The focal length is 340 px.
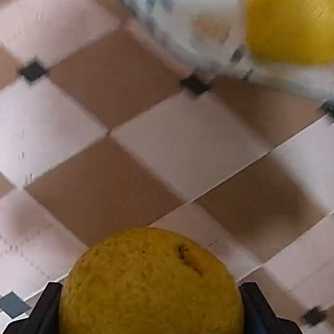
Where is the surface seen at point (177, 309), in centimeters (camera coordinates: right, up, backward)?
(0.3, -3.7, -8.2)

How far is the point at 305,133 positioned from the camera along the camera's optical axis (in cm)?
17.5

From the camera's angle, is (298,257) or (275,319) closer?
(275,319)

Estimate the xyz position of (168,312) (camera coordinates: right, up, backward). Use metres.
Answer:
(0.001, -0.037, -0.081)

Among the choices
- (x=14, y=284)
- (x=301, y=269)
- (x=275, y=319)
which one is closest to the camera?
(x=275, y=319)

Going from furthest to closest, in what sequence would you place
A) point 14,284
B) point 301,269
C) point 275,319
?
point 301,269 → point 14,284 → point 275,319

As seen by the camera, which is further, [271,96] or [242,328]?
[271,96]

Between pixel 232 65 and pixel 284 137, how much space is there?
0.170 feet

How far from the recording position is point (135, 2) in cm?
13.9

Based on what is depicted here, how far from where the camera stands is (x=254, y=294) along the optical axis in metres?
0.102

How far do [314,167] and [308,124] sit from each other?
0.080ft

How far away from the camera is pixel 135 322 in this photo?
0.258ft

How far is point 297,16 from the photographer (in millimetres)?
120

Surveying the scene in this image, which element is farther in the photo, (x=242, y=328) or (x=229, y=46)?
(x=229, y=46)

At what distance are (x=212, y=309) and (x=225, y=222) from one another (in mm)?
81

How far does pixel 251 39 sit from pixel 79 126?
92mm

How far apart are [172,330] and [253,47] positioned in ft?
0.422

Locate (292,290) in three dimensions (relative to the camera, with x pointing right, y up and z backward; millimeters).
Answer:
(70, -66, -166)

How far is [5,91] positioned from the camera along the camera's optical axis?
15.5 centimetres

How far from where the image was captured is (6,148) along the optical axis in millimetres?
152

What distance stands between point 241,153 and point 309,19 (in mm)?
75

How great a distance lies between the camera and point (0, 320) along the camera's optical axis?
0.144m

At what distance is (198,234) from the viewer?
0.530ft
